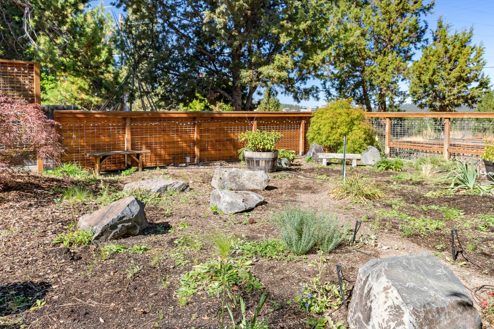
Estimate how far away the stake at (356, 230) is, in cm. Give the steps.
Endpoints: (359, 220), (352, 242)
Actual size ≈ 19.6 cm
Size in the image = √((359 − 352)² + (242 − 220)²) = 23 px
Focal length ≈ 360 px
Depth = focal length × actual size ÷ size in the image = 360 × 19.6 ÷ 23 = 306.8 cm
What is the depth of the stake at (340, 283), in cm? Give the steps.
Endpoints: (337, 263), (346, 310)
Actual size ≈ 27.0 cm
Size in the image = √((346 − 337)² + (310 − 263)²) = 48 px
Depth = focal length × actual size ÷ size in the image = 360 × 27.0 ÷ 48 = 202.5 cm
